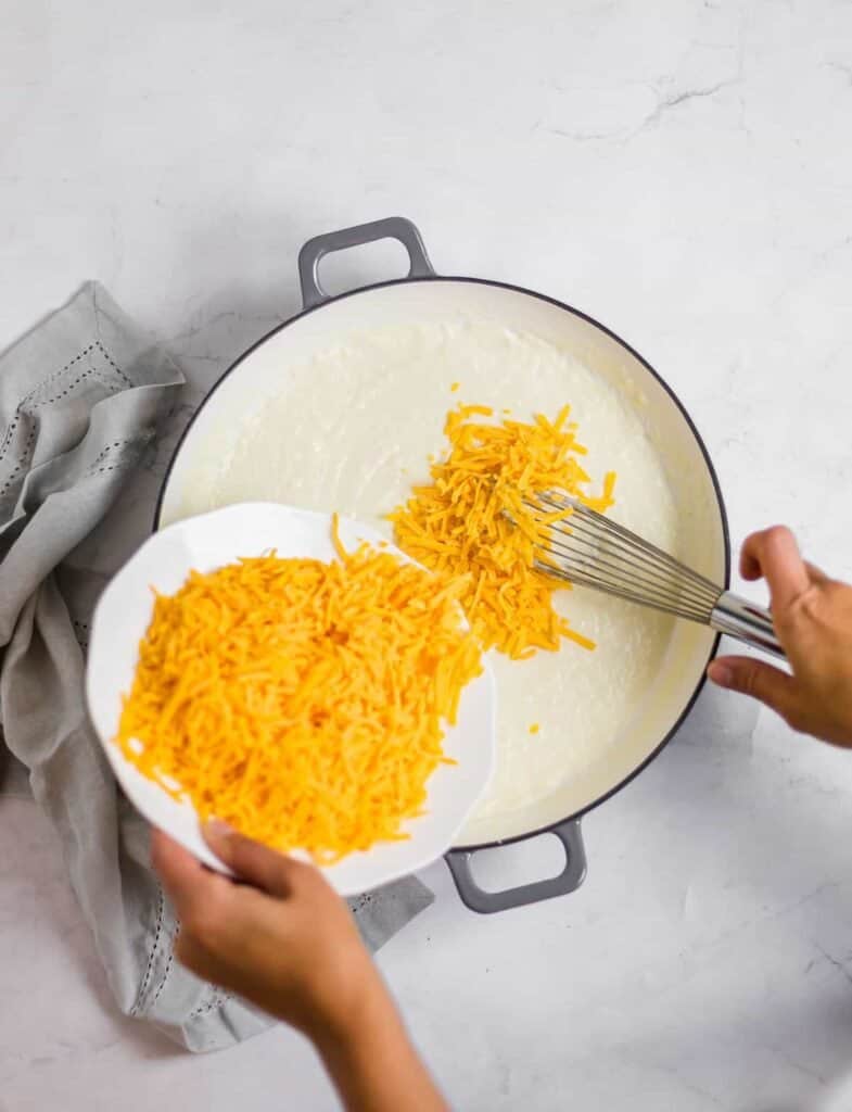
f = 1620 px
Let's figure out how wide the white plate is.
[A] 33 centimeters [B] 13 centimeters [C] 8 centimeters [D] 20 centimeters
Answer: [D]
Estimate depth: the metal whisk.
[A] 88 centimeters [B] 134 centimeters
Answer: [A]
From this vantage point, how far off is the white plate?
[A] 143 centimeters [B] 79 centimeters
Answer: [B]
